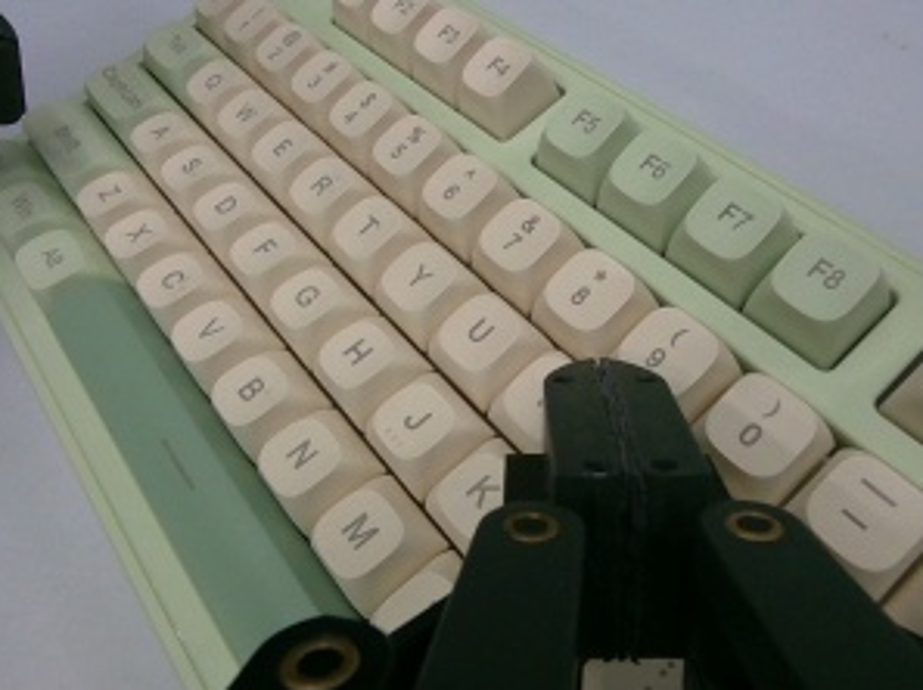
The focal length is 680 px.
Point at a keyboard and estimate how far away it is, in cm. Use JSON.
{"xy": [346, 212], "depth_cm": 14.5}
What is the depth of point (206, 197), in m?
0.16
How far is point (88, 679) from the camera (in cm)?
13.4
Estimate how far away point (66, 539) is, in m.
0.15
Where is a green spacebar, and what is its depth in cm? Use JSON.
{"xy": [262, 582], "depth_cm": 11.0}
